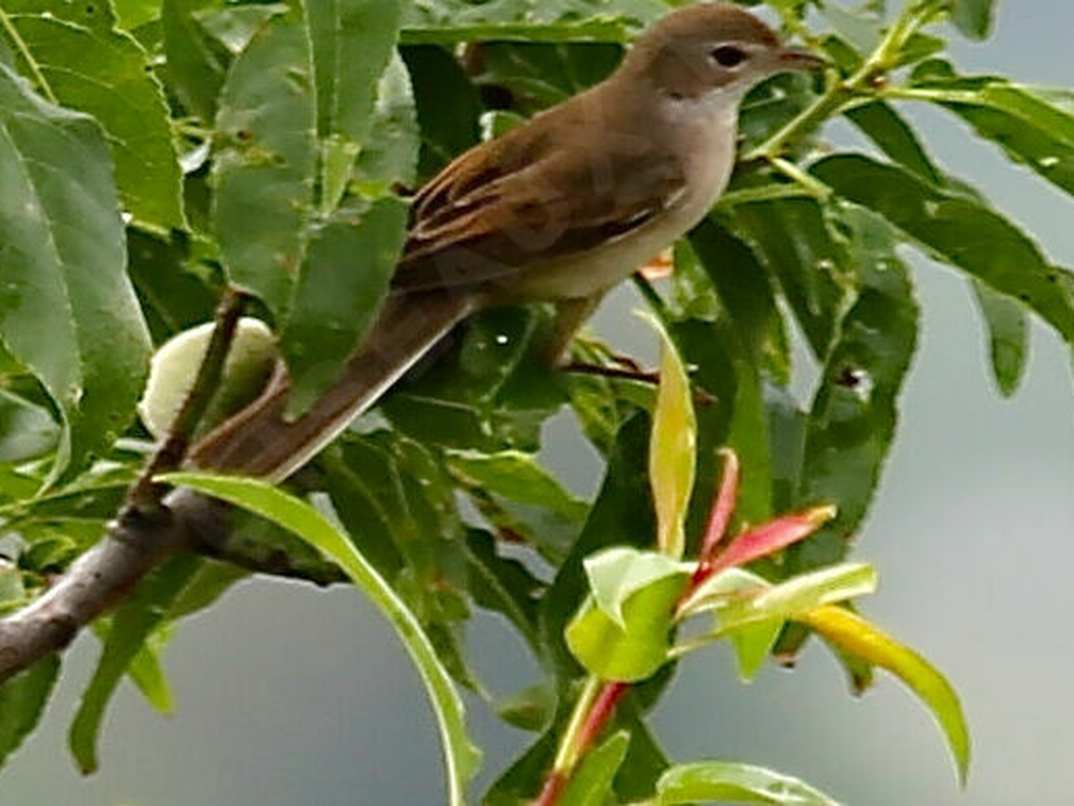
(1) Based on this photo, what's the distance between the serrated leaf near (42, 228) and the tree branch near (34, 619)? A rough figure will do.
Solution: 7 cm
(2) How long is the bird near (538, 221) at its longest point? A rough figure will do.
Solution: 15 cm
(3) In the real world, how wide is the bird near (538, 221)? A rough figure will do.
Solution: 4 cm
(4) Which is farther from the spot the photo was taken from, the bird near (538, 221) or the tree branch near (34, 619)?
Solution: The bird
